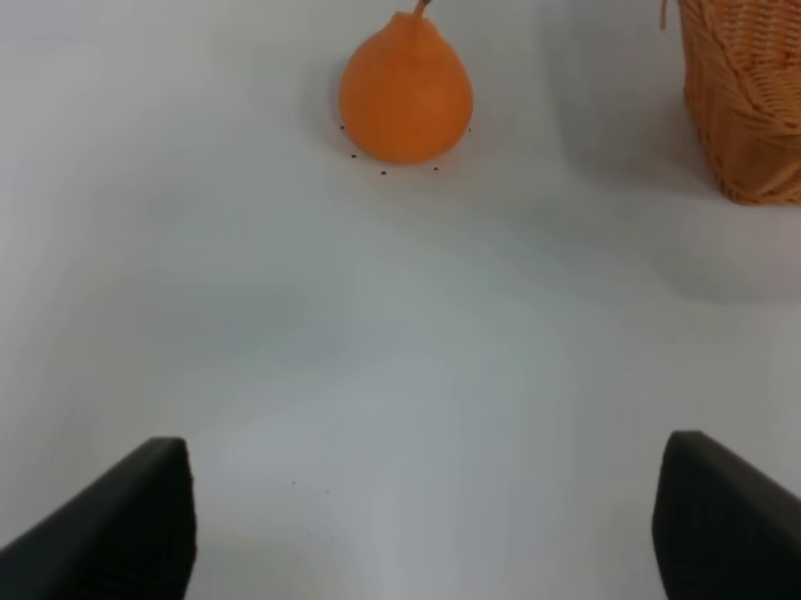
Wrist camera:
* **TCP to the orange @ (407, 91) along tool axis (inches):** 13.9
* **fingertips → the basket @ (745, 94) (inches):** 13.7
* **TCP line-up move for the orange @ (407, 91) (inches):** 0.1 to the left, 0.6 up
